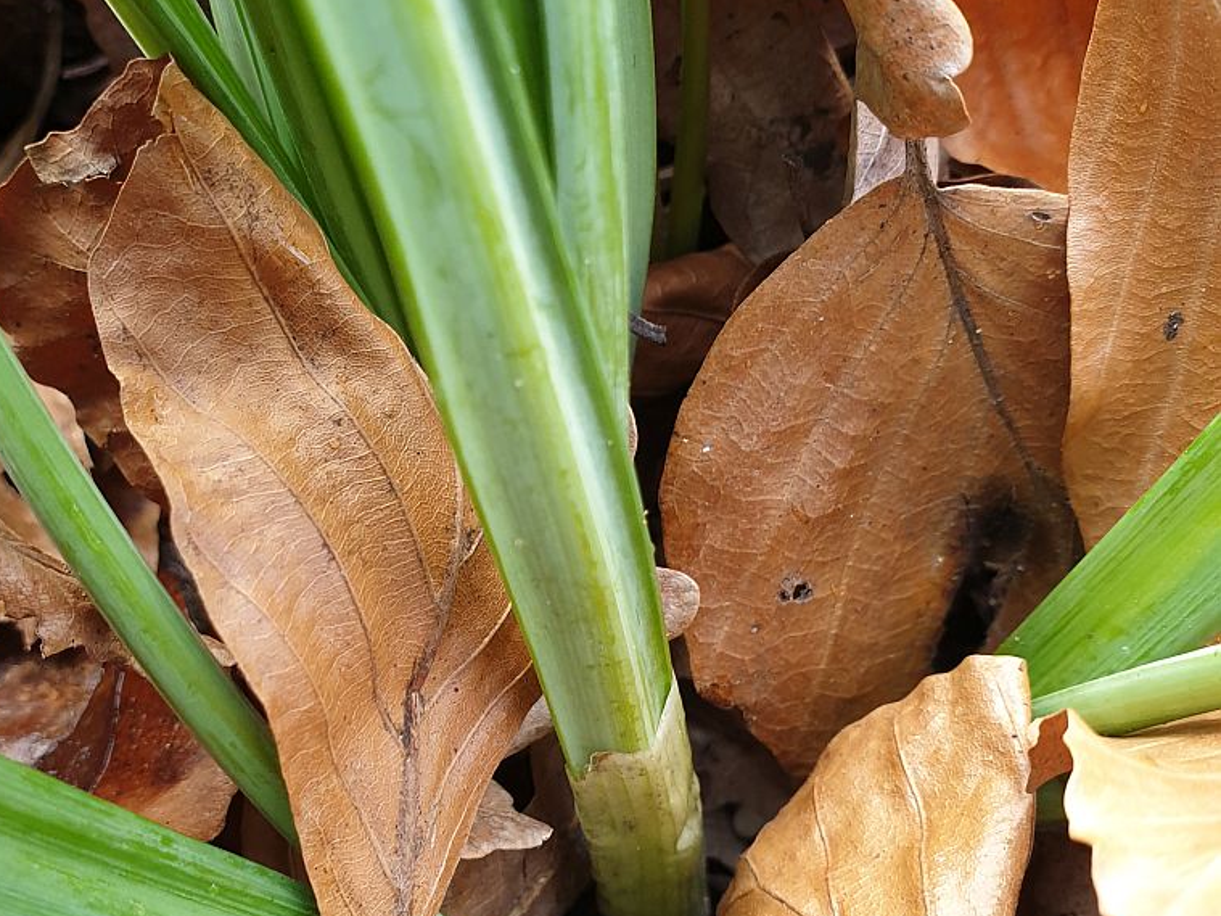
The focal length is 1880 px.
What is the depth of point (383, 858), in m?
0.148
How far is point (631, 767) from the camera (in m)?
0.146
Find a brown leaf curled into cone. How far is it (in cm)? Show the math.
Position in the image: (314, 517)
Edges: (168, 78), (438, 903)
Size in the image = √((438 − 168)² + (903 − 78)²) = 868 px
Physical size ≈ 6.8 cm
Distance = focal length × physical size / size in the image = 1880 × 6.8 / 868 = 14.7 cm
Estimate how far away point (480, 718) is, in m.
0.152
